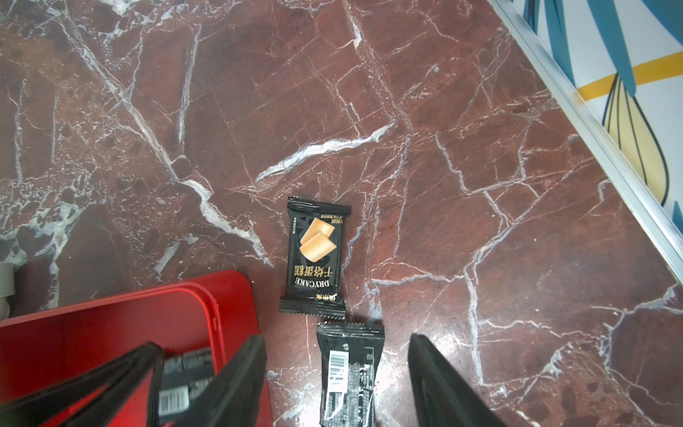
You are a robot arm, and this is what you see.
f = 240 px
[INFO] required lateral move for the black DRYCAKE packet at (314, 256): left
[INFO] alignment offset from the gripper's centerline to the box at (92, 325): 0.225 metres left, 0.100 metres down
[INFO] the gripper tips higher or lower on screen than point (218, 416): higher
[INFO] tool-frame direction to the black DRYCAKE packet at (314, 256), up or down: down
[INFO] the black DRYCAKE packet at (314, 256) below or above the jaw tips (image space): above
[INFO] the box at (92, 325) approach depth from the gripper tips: 0.089 metres
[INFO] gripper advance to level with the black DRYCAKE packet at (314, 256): 0.096 metres
